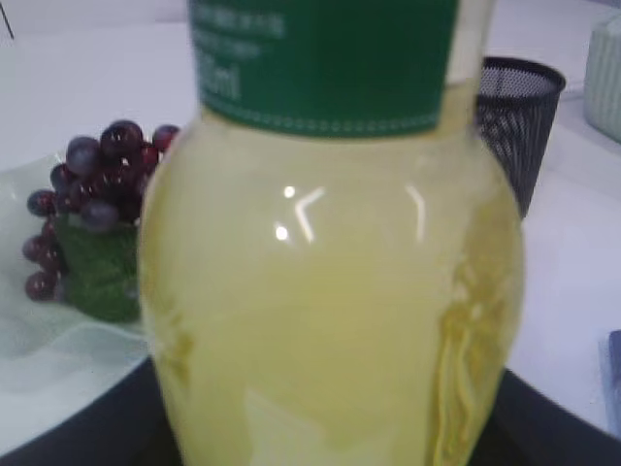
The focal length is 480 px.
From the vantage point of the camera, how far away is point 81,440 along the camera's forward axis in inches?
2.62

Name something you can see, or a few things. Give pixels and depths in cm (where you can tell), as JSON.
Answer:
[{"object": "grapes", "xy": [93, 203], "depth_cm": 24.8}, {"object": "pen holder", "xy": [513, 116], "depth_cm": 29.5}, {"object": "bottle", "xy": [331, 291]}, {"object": "plate", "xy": [38, 358], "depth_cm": 27.0}]

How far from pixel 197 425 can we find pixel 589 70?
0.49 m

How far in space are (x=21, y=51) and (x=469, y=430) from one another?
2.842 feet

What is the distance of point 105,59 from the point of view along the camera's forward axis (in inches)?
27.49

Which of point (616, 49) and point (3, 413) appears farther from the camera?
point (616, 49)

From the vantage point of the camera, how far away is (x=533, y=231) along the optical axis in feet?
1.13

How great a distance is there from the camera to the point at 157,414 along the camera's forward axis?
0.07m

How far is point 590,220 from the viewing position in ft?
1.16

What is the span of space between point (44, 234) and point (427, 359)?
286 millimetres

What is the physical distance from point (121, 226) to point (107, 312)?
54 mm

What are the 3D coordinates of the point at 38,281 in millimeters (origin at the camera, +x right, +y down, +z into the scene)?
(-168, 39, 298)

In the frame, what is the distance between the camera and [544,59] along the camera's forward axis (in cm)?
63.6

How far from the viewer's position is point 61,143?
19.18 inches

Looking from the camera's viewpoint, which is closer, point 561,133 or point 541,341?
point 541,341

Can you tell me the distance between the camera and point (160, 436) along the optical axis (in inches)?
2.71

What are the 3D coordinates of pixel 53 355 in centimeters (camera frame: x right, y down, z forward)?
(-14.4, 7.8, 27.1)

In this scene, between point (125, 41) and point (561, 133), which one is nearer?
point (561, 133)
